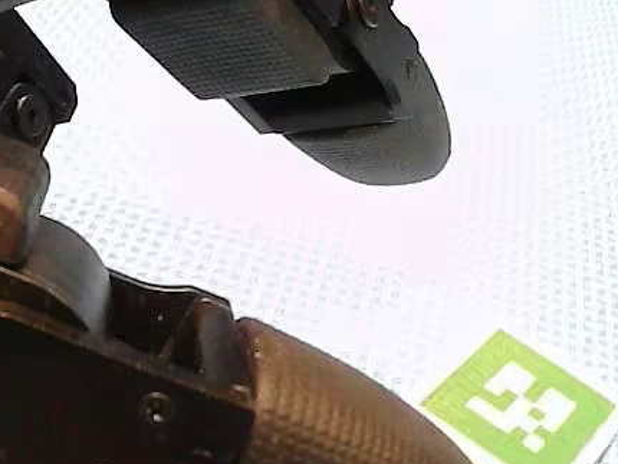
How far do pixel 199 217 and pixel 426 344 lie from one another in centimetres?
6.4

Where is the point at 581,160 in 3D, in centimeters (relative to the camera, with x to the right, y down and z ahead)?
(8.1, -2.1, 27.9)

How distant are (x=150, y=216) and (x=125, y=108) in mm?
46

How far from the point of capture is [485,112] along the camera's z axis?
0.954 feet

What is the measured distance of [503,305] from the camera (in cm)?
22.6

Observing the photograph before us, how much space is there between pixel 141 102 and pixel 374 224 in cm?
7.7

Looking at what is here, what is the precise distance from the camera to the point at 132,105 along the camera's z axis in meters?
0.269

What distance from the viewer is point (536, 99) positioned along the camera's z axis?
30.1 cm

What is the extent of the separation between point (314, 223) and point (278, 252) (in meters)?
0.014

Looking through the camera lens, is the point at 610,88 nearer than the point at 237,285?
No

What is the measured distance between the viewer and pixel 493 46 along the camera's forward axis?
323 mm

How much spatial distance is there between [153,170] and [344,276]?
5.9 centimetres

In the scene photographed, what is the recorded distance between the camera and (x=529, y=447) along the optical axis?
0.470 feet

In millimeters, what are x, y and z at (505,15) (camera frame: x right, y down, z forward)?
(72, -79, 342)

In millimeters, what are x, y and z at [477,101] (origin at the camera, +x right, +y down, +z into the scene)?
(52, -40, 295)

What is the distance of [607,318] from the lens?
0.747 ft

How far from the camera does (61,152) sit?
0.817 feet

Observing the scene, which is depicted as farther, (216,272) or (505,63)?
(505,63)

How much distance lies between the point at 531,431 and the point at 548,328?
0.263 feet

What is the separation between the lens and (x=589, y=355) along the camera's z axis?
8.56 inches
